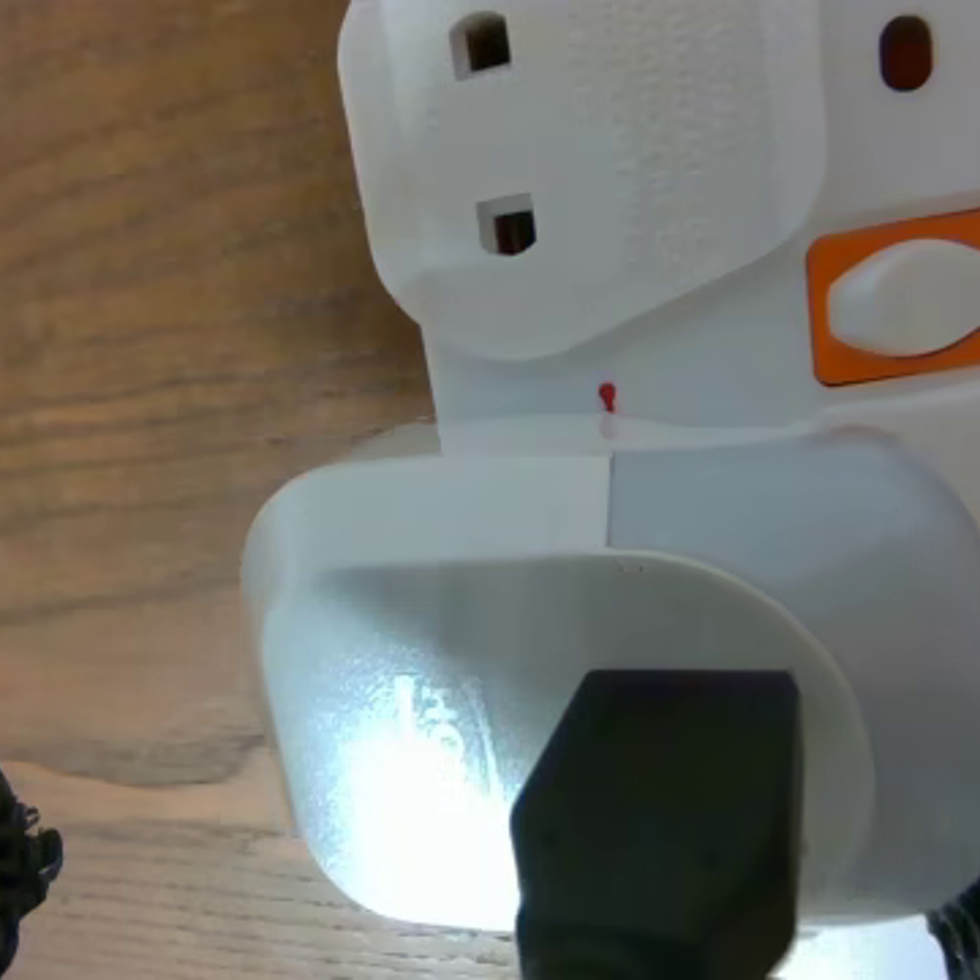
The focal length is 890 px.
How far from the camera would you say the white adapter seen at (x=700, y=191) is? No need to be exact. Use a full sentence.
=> Seen from the camera, the white adapter seen at (x=700, y=191) lies at a depth of 9cm.
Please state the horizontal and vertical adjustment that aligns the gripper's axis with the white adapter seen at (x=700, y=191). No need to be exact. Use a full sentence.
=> Aligning the claw with the white adapter seen at (x=700, y=191) in gripper coordinates takes 3cm to the right and 6cm up.
